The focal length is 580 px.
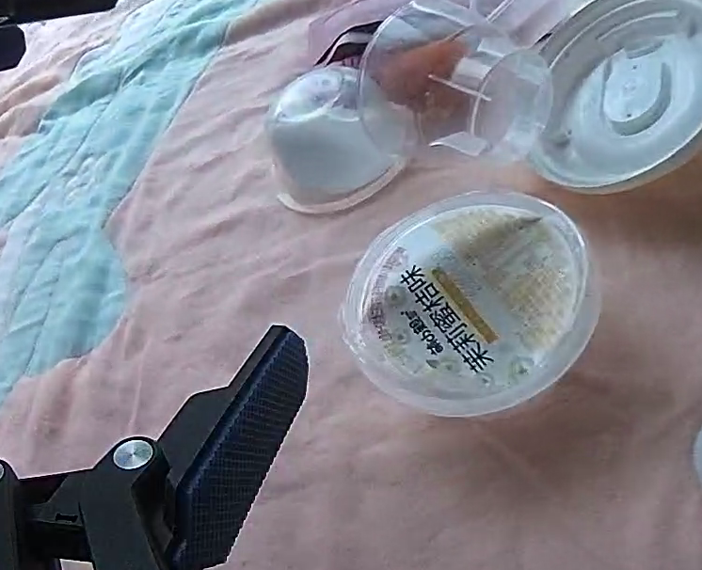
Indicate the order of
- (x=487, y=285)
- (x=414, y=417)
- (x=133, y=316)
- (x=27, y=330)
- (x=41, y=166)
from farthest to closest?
(x=41, y=166)
(x=27, y=330)
(x=133, y=316)
(x=414, y=417)
(x=487, y=285)

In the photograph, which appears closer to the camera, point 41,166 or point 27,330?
point 27,330

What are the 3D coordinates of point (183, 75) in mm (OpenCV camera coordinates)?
(-116, -129, 355)

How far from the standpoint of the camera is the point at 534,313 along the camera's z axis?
0.143 meters

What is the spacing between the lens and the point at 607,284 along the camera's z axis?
0.560 feet

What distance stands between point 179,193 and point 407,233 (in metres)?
0.159

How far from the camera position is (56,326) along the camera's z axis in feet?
0.860

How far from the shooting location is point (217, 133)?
30.1cm

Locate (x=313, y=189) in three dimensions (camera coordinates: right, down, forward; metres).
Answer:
(-0.016, -0.040, 0.244)

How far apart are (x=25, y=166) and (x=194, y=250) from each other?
0.224 m

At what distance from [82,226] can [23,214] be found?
0.079 m

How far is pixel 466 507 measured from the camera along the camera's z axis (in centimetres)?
15.2

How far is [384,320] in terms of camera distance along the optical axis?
15.8 cm

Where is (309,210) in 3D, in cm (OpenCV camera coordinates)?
(-1.8, -3.0, 24.0)

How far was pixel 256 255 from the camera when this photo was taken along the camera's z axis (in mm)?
237

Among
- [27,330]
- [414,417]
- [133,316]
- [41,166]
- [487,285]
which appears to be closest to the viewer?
[487,285]

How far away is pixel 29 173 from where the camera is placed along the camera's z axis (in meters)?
0.368

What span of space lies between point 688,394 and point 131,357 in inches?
8.07

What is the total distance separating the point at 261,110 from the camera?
0.976 feet

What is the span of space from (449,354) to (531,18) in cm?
18.6

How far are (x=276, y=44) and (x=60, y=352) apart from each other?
218 millimetres

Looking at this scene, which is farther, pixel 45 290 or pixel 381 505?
pixel 45 290

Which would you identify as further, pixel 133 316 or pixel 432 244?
pixel 133 316
